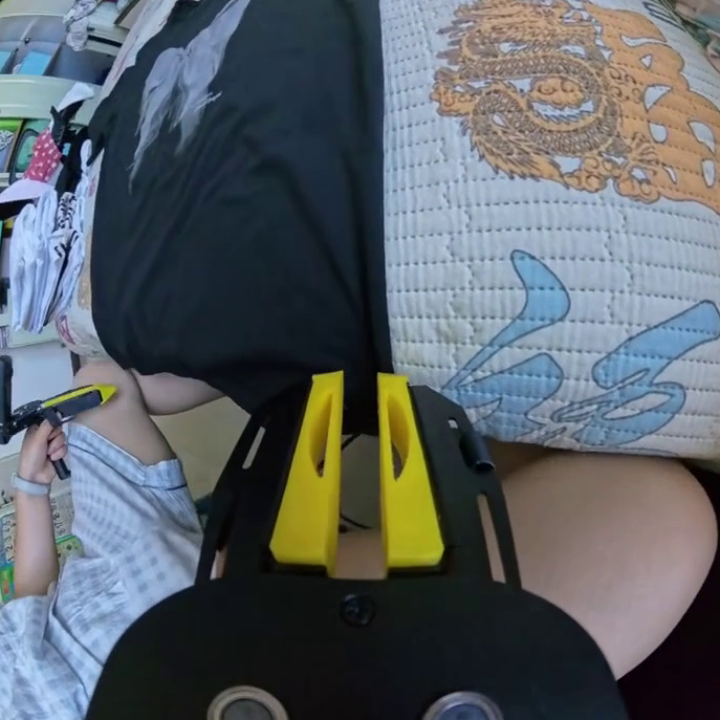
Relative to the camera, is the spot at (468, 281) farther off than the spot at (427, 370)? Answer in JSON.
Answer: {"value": false}
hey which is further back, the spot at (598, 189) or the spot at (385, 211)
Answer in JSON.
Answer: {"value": "spot at (385, 211)"}
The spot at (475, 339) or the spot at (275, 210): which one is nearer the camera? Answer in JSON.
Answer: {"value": "spot at (475, 339)"}
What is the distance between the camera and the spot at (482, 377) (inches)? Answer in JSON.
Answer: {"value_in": 5.7}
